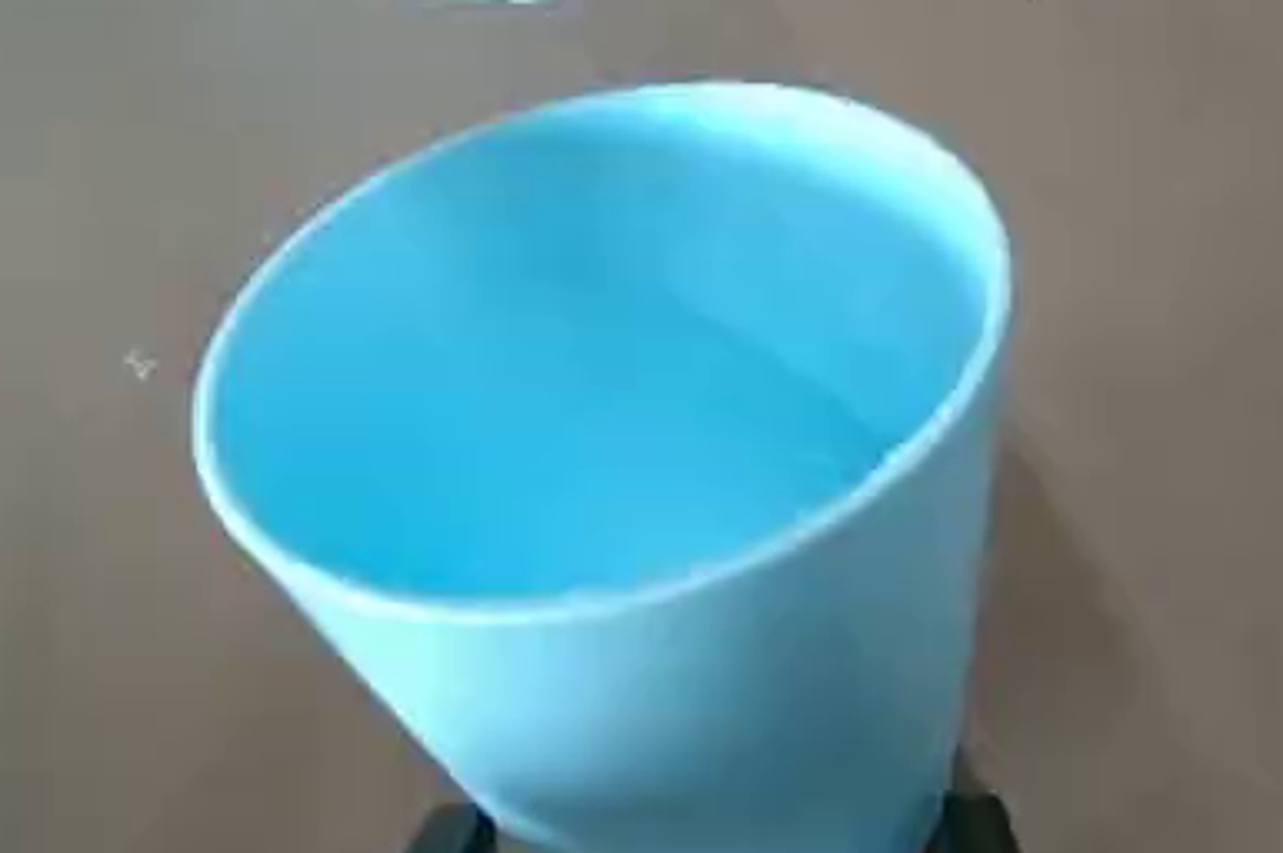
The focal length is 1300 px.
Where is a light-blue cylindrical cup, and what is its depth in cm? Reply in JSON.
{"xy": [601, 421], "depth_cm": 15.0}
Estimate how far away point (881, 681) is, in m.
0.114
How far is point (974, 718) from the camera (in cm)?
17.7
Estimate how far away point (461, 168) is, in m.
0.136
